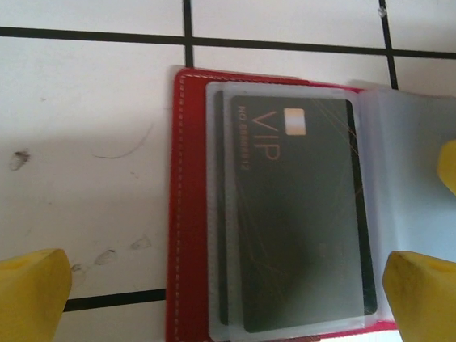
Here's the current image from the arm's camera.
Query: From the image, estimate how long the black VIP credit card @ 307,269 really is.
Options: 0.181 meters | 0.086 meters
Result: 0.086 meters
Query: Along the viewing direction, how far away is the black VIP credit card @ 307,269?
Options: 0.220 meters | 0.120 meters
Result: 0.120 meters
